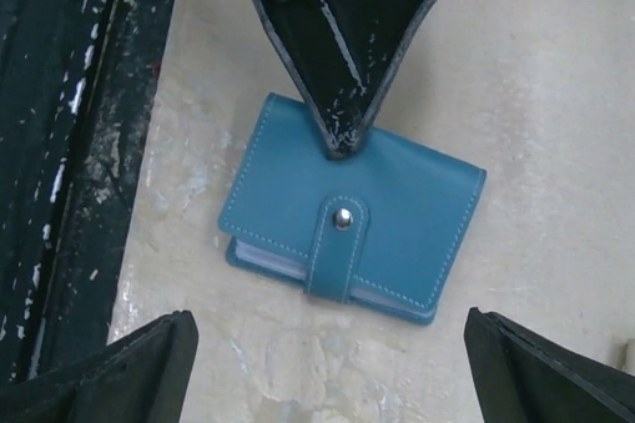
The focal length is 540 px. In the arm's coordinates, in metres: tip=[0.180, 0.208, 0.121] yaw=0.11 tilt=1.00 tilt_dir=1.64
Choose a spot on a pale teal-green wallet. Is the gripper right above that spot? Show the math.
Pale teal-green wallet: pixel (348, 228)
Going straight down, the gripper lands at: (312, 343)
Error right in the image: about 0.014 m
Error up in the image: about 0.048 m
Image right, in the arm's axes = (cos(yaw), sin(yaw)) = (cos(0.11), sin(0.11)) = (0.994, 0.110)
Image up, in the arm's axes = (-sin(yaw), cos(yaw)) = (-0.110, 0.994)
Move = error right * image right + error up * image up = 0.014 * (0.994, 0.110) + 0.048 * (-0.110, 0.994) = (0.009, 0.049) m
Goal = tip + move = (0.180, 0.208) + (0.009, 0.049) = (0.189, 0.257) m
Length of the move = sqrt(0.009^2 + 0.049^2) = 0.050 m
Lined up (within 0.02 m)? 0.050 >= 0.02, so no
